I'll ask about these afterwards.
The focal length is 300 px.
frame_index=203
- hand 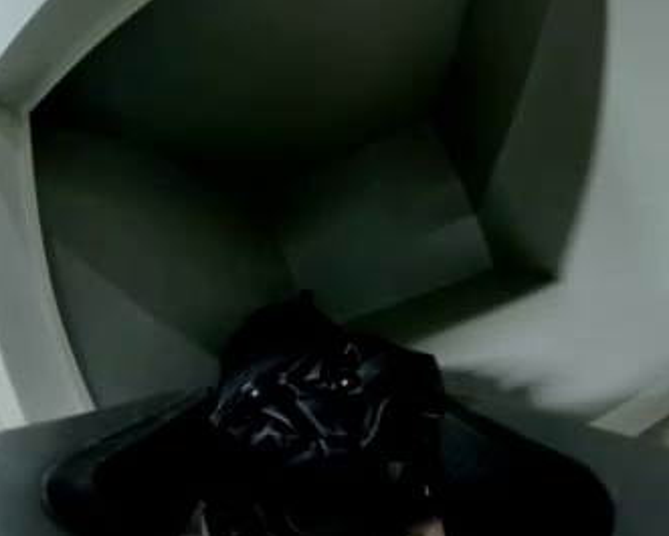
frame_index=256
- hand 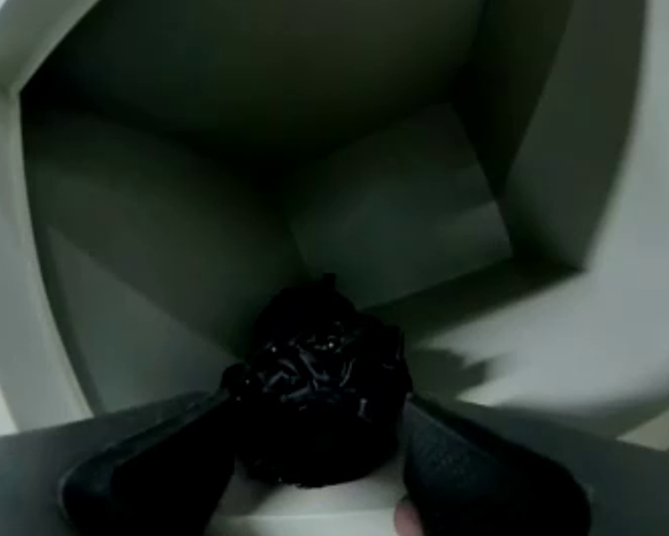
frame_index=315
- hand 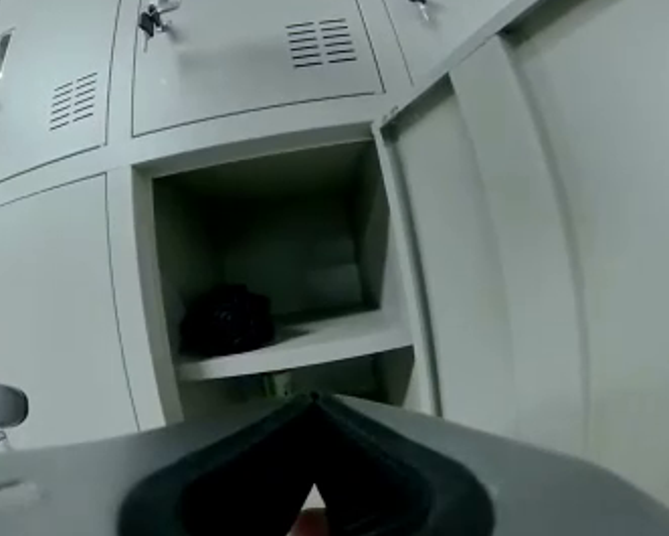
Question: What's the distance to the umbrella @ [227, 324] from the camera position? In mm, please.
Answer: roughly 315 millimeters

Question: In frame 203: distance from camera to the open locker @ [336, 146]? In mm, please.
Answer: roughly 384 millimeters

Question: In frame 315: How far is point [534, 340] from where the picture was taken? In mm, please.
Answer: roughly 169 millimeters

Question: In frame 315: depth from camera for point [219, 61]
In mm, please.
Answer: roughly 260 millimeters

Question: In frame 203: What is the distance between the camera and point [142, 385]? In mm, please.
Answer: roughly 129 millimeters

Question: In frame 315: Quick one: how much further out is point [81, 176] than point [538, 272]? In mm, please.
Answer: roughly 86 millimeters

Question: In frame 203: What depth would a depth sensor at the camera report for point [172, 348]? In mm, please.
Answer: roughly 164 millimeters

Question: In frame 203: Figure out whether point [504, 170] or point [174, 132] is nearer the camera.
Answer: point [174, 132]

